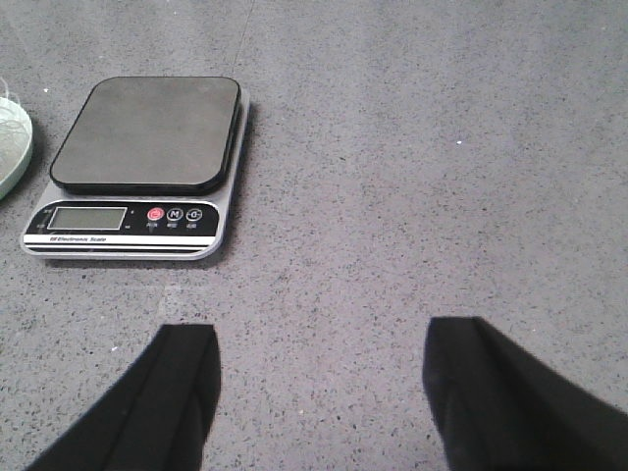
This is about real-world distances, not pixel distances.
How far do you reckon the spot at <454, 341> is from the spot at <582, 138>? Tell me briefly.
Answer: About 16 inches apart.
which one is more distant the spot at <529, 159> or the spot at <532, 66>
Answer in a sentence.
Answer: The spot at <532, 66> is deeper.
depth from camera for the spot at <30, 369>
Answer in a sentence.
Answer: The camera is 12 inches from the spot at <30, 369>.
